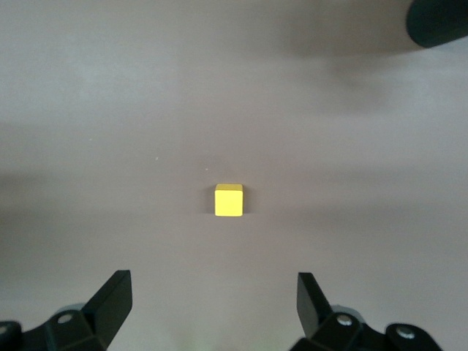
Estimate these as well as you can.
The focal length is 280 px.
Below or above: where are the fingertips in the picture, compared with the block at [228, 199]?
below
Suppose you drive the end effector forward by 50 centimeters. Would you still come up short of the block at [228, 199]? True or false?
false
